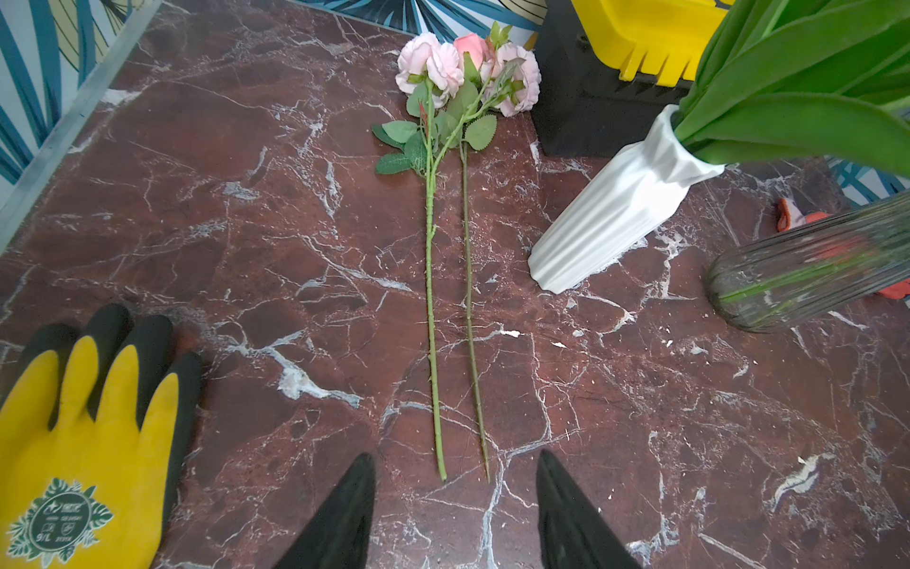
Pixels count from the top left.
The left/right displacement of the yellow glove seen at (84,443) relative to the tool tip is 24 centimeters to the left.
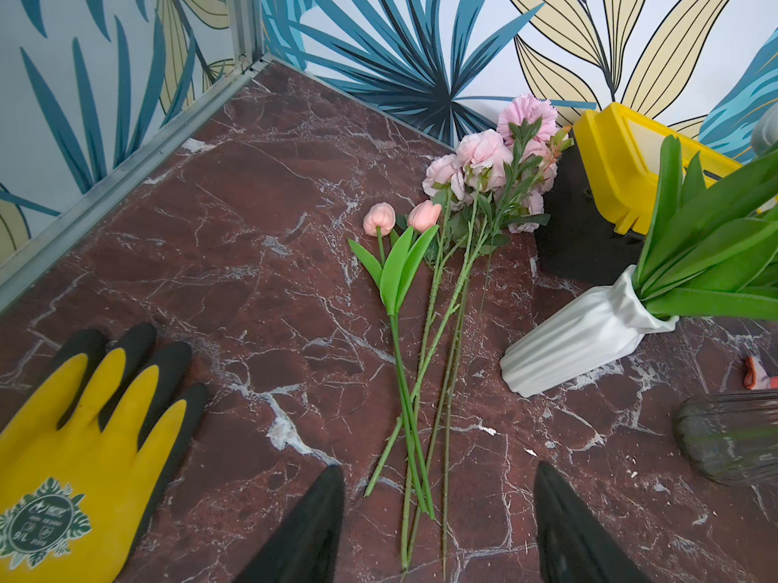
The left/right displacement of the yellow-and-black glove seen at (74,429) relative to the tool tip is 25 centimeters to the left.
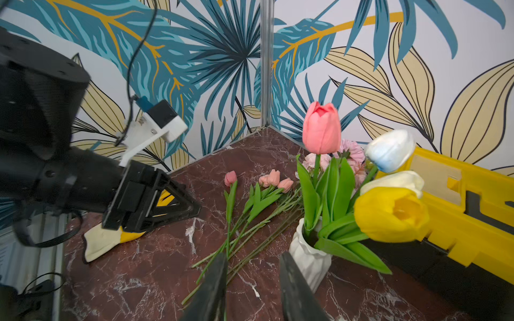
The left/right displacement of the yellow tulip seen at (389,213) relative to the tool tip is 8 centimeters to the right.
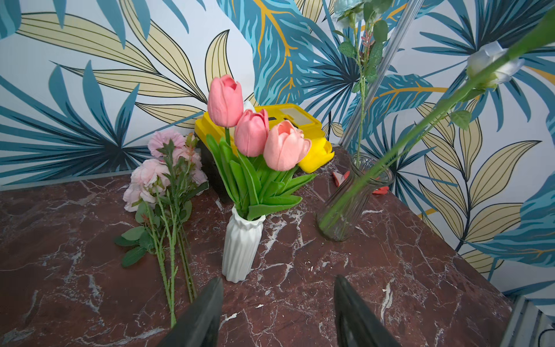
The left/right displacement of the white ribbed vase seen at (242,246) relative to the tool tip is 6 centimeters to the left.
